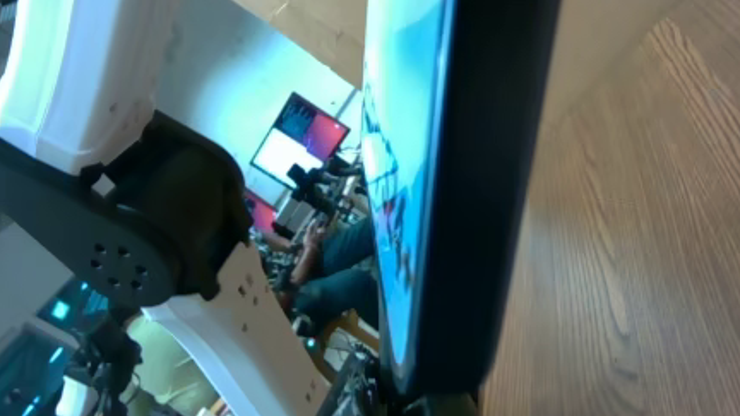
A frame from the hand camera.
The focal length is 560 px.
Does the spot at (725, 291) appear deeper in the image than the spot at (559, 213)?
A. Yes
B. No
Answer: B. No
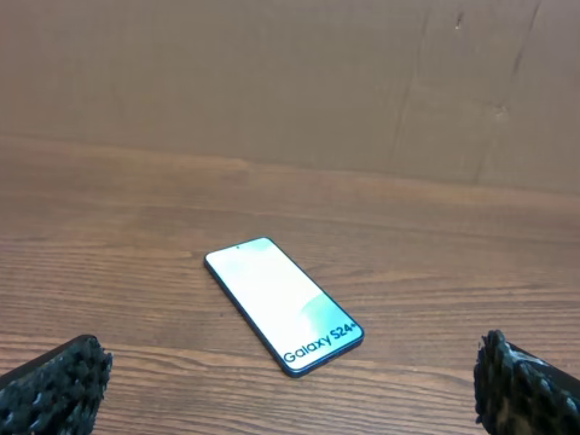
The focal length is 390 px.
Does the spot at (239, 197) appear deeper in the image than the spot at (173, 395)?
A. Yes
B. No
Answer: A. Yes
